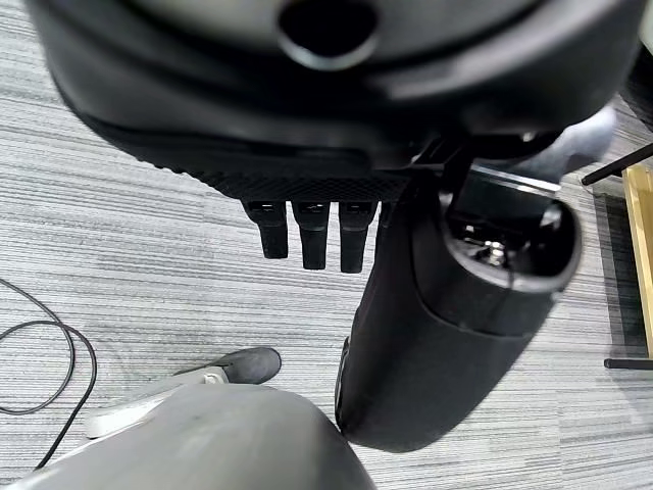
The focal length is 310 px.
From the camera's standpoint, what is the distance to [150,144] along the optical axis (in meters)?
0.053

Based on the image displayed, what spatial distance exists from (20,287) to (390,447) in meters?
0.631

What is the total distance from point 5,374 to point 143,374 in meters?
0.188

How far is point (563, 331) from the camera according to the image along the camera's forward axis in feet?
2.512

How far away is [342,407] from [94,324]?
0.556m

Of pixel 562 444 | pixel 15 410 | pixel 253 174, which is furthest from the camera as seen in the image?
pixel 562 444

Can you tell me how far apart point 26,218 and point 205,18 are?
651mm

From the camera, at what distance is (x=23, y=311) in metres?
0.464

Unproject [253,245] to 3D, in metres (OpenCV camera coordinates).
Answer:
(-0.161, -0.022, 0.568)

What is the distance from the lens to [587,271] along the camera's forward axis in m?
0.830

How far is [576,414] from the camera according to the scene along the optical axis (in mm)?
735

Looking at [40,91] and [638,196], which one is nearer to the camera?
[40,91]

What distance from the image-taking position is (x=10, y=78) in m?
0.502

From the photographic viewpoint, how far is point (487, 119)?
0.153ft

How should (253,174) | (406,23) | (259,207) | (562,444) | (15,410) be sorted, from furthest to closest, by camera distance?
(562,444) → (15,410) → (259,207) → (253,174) → (406,23)

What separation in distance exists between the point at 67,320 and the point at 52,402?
122 mm

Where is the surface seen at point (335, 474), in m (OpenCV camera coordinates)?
(-0.002, 0.067, 0.096)

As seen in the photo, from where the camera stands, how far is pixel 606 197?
907mm

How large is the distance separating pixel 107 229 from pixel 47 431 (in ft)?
1.029

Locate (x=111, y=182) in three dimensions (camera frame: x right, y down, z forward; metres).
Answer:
(-0.386, -0.126, 0.521)

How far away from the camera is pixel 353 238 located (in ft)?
0.535

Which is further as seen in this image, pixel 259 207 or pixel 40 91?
pixel 40 91

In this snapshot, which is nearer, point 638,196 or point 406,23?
point 406,23
